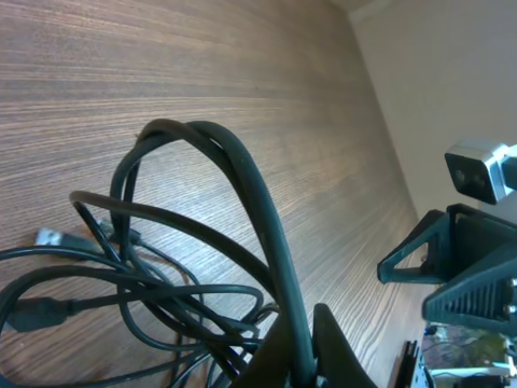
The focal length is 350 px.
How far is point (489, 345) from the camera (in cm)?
217.8
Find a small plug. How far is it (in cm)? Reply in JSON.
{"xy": [40, 313], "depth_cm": 19.3}
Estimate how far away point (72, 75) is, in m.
0.246
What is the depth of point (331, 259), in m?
0.501
